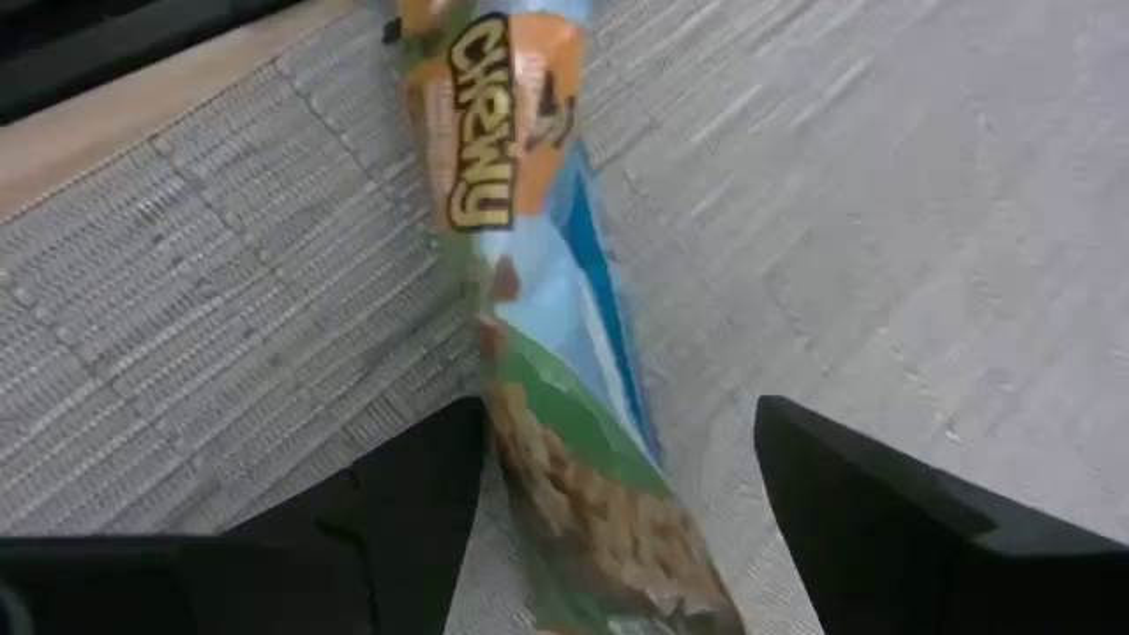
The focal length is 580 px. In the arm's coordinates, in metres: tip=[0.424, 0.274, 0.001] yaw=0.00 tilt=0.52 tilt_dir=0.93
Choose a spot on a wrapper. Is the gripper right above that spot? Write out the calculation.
Wrapper: pixel (621, 572)
Going straight down, the gripper lands at: (607, 414)
Gap right in the image ~ -0.009 m, ignoring height (the point only appears right of the landing spot because of the viewpoint)
Gap up in the image ~ -0.021 m
Image right, in the arm's axes = (cos(yaw), sin(yaw)) = (cos(0.00), sin(0.00)) = (1.000, 0.000)
Image up, in the arm's axes = (-sin(yaw), cos(yaw)) = (0.000, 1.000)
Move = gap right * image right + gap up * image up = -0.009 * (1.000, 0.000) + (-0.021) * (0.000, 1.000) = (-0.009, -0.021) m
New position = tip + move = (0.424, 0.274) + (-0.009, -0.021) = (0.415, 0.253) m
Distance to move = sqrt((-0.009)**2 + (-0.021)**2) = 0.023 m
Lined up (within 0.02 m)? 0.023 >= 0.02, so no
